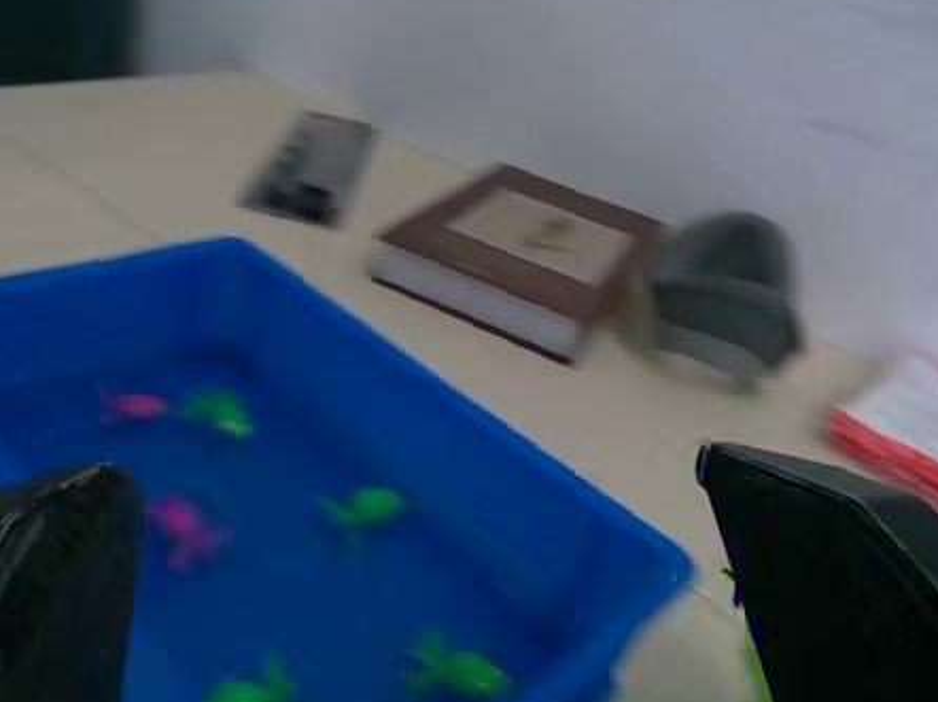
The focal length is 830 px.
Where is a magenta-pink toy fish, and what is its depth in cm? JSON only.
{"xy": [189, 537], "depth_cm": 33.9}
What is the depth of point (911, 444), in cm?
51.0
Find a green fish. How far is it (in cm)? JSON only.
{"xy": [467, 675], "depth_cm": 30.8}
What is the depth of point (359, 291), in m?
0.570
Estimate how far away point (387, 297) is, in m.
0.577
